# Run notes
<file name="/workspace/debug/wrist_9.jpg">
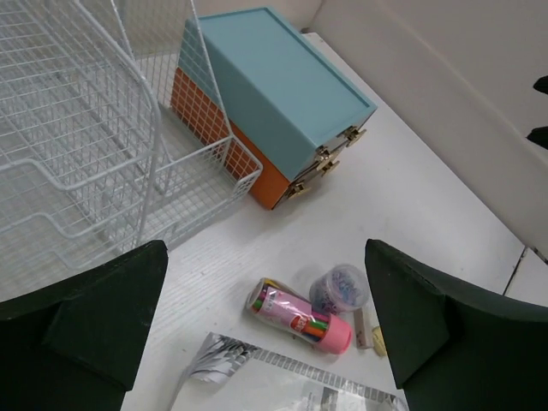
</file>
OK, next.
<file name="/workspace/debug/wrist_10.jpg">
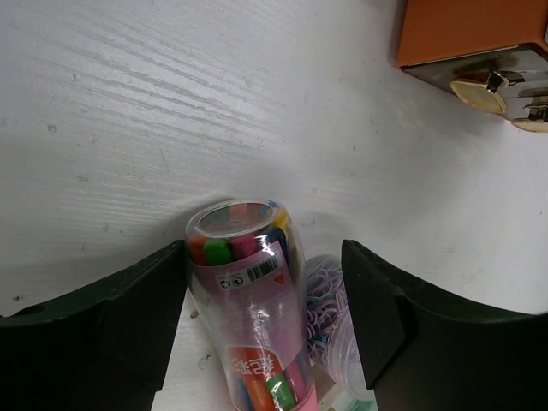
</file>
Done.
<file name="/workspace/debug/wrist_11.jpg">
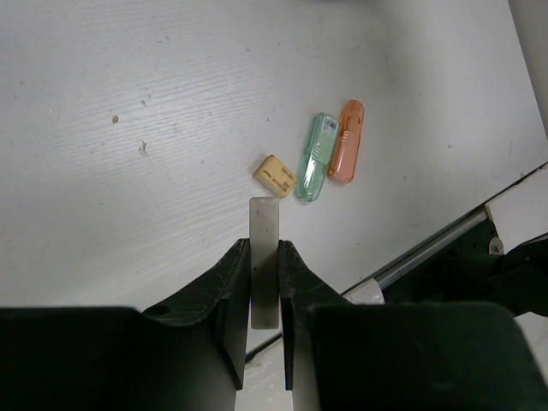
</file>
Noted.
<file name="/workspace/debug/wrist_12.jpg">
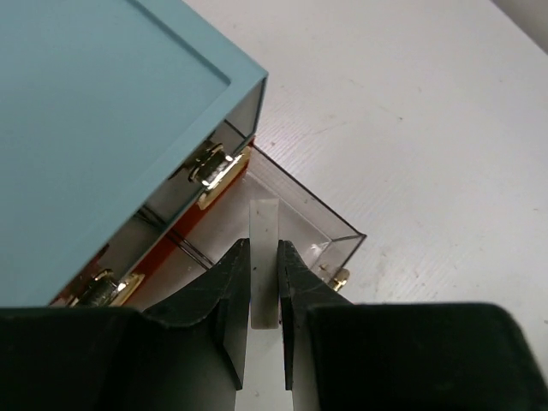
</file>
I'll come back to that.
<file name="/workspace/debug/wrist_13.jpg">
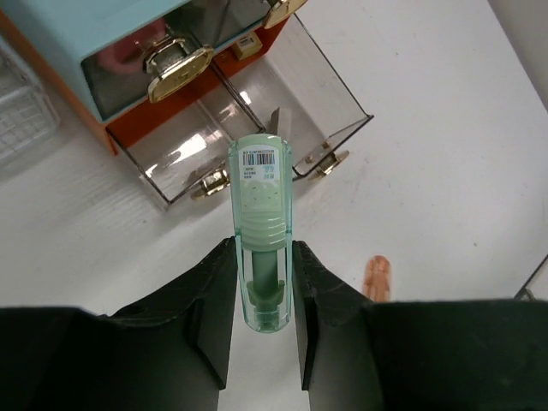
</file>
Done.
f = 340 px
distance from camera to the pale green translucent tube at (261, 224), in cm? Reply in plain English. Maybe 13.7 cm.
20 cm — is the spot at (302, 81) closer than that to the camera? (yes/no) no
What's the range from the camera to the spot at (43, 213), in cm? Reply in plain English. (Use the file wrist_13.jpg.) The depth is 23.4 cm.
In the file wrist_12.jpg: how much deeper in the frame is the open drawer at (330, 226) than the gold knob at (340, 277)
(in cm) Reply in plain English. 4.4 cm, approximately.
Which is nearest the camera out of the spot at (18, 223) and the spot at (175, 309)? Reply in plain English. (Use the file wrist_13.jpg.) The spot at (175, 309) is closest.
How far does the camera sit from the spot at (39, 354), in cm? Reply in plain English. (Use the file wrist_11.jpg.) Looks like 3.1 cm.
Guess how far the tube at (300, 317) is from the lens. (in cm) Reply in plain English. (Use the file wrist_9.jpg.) The tube at (300, 317) sits about 38.5 cm away.
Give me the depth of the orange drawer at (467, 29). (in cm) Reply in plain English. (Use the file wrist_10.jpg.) It's roughly 16.1 cm from the lens.
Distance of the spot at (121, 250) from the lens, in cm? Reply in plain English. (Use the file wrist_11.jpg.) 23.9 cm from the camera.
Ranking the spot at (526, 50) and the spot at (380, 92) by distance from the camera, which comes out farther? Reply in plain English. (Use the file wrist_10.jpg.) The spot at (380, 92) is deeper.
